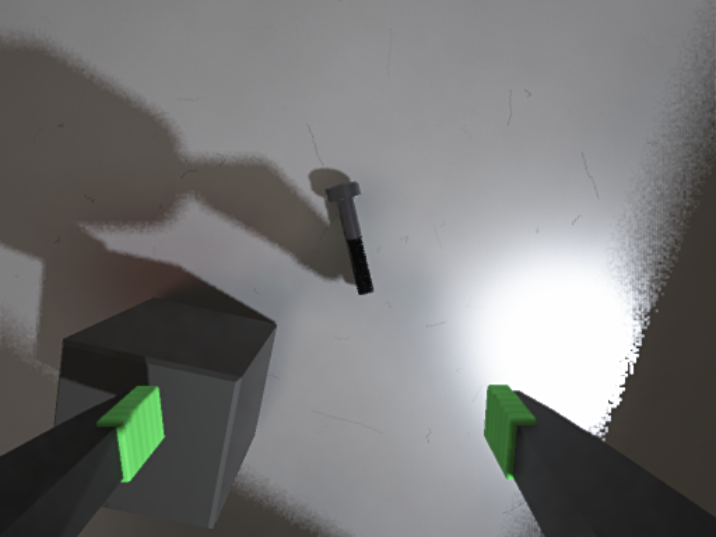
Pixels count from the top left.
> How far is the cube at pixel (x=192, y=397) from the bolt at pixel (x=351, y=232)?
The distance is about 8.7 cm.
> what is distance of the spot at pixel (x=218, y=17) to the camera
I'd say 16.0 cm.
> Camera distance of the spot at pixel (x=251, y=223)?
It's about 17.4 cm away.
